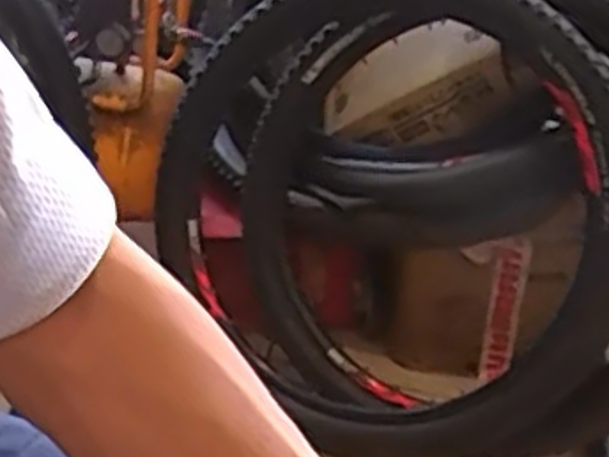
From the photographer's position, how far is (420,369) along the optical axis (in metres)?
1.556

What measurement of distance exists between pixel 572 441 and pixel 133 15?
2.873 ft

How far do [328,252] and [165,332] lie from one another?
3.681ft

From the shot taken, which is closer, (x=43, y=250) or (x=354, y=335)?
(x=43, y=250)

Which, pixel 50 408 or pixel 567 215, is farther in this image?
pixel 567 215

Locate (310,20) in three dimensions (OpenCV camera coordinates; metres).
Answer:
(0.009, -0.307, 1.479)

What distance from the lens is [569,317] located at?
1297 mm

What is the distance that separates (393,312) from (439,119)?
11.99 inches

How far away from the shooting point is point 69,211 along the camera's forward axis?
1.258ft

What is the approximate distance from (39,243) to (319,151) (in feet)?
3.702

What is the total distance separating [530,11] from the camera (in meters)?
1.242

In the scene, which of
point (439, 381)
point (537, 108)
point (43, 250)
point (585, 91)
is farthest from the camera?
point (439, 381)

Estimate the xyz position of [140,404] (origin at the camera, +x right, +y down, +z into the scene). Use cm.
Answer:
(-6.6, 7.1, 40.2)

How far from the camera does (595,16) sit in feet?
4.171

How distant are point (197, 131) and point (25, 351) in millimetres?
1146

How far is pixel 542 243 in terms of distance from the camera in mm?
1441

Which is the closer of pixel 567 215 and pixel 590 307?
pixel 590 307

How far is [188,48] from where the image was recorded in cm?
166.8

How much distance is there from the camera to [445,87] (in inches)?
56.49

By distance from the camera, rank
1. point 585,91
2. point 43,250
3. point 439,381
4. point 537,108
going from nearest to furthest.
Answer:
1. point 43,250
2. point 585,91
3. point 537,108
4. point 439,381

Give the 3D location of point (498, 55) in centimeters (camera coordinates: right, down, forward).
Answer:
(26.9, -24.0, 141.1)

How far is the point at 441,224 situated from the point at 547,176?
161mm

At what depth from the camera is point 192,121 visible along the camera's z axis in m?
1.539
